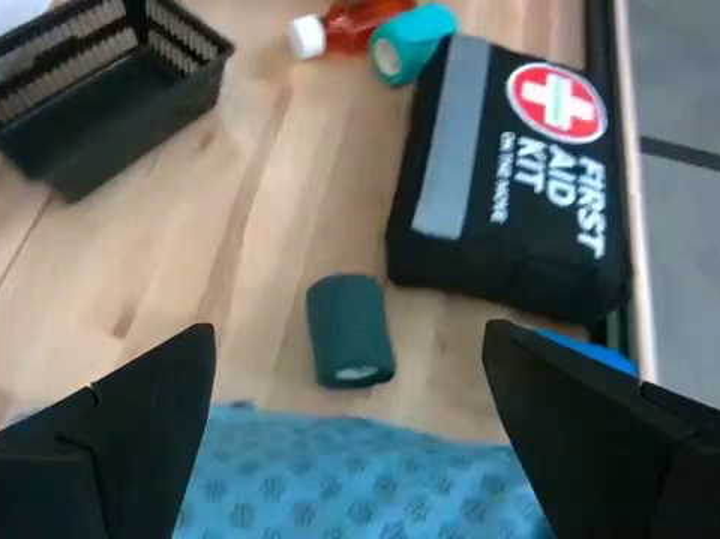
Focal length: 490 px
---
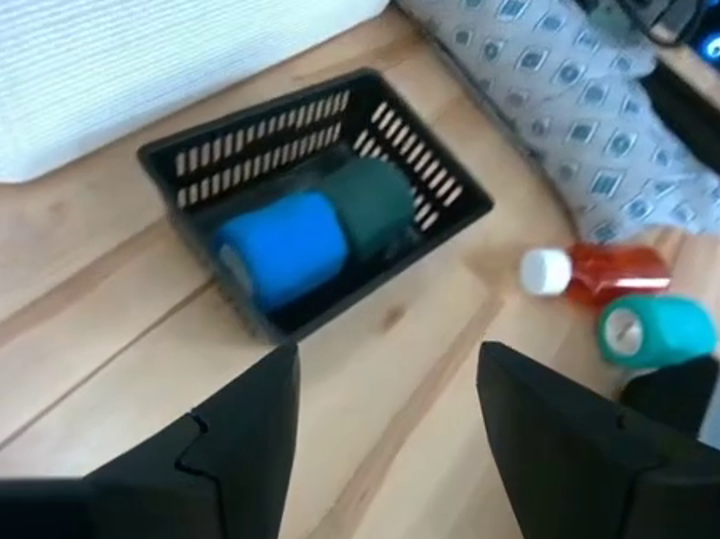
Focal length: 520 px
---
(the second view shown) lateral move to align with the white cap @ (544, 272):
Right 10.8 centimeters.
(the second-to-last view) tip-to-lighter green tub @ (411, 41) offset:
Right 5.7 centimeters, up 8.5 centimeters, forward 28.7 centimeters.
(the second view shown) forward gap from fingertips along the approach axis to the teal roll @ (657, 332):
18.1 centimeters.
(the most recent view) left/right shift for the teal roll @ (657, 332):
Right 17.0 centimeters.
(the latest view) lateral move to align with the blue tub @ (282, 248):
Left 4.3 centimeters.
